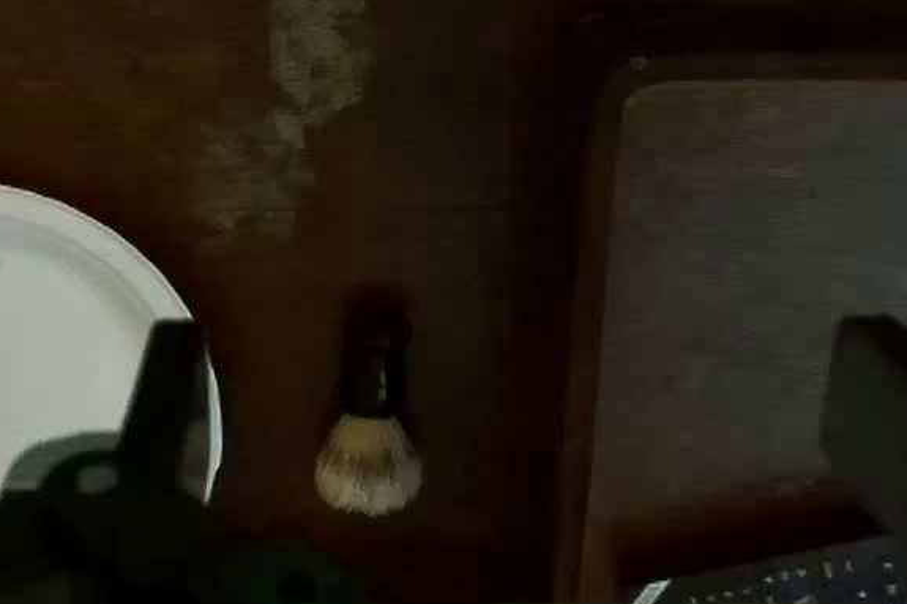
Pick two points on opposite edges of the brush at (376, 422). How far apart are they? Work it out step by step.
Physical size ~ 11.3 cm
Edges: (361, 512), (398, 301)
Apparent size = sqrt((398 - 361)**2 + (512 - 301)**2) = 214 px
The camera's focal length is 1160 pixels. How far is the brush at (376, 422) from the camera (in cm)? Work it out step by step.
Depth = focal length * physical size / apparent size = 1160 * 11.3 / 214 = 61.3 cm
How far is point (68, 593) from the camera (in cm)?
11.2
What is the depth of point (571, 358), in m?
0.498
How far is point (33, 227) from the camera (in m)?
0.588
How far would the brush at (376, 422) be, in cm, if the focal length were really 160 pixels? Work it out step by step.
Depth = focal length * physical size / apparent size = 160 * 11.3 / 214 = 8.4 cm
